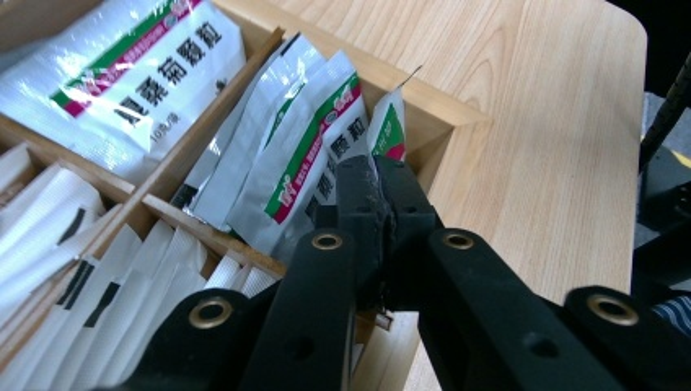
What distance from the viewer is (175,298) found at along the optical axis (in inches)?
3.38

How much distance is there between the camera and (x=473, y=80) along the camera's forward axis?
0.23m

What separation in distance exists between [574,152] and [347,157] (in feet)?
0.60

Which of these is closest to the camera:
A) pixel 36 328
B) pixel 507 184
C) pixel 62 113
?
pixel 36 328

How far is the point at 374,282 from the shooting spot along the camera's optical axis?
0.08 metres

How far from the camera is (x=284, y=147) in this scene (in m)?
0.10

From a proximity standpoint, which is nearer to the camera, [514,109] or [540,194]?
[540,194]

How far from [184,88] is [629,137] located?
0.28m

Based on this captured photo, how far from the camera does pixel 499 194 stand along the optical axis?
201mm

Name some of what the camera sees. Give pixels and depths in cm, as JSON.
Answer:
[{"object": "larger packet", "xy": [123, 74], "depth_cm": 10.2}]

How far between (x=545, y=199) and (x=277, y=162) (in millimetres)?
174

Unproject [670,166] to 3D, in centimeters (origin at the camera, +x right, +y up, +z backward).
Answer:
(106.0, 9.0, -113.5)

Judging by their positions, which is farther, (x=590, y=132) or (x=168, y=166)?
(x=590, y=132)

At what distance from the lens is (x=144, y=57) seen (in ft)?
0.34

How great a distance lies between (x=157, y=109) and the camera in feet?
0.35

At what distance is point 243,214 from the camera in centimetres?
9.0

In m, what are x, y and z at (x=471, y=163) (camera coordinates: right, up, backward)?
(0.041, 0.010, -0.114)

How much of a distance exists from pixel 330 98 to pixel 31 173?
3.60 inches
